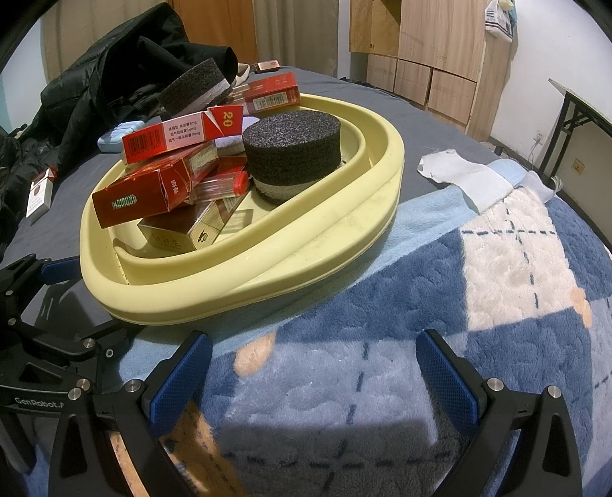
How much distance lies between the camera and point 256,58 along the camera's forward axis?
4.307 ft

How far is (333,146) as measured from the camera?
147mm

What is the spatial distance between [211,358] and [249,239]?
0.060 meters

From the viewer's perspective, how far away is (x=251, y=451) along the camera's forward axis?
7.4cm

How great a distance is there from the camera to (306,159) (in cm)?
14.3

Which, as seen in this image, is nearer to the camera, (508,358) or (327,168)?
(508,358)

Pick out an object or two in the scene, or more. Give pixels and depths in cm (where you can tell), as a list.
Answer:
- stray pack (40, 191)
- tray (270, 277): 9.6 cm
- plush checked blanket (471, 308): 10.4 cm

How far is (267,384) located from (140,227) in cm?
13.3

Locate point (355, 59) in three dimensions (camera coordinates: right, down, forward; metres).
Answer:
(0.400, -1.617, 1.631)

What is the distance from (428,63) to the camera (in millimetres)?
1141

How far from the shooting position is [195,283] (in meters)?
0.094

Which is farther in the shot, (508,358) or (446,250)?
(446,250)

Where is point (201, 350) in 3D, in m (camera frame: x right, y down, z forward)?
(-0.045, 0.043, 0.094)

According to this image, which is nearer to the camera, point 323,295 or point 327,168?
point 323,295

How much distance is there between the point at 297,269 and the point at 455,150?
22.1cm

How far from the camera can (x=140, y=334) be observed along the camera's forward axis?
110mm

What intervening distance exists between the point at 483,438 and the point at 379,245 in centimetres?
11.0

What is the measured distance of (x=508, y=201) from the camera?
147 millimetres
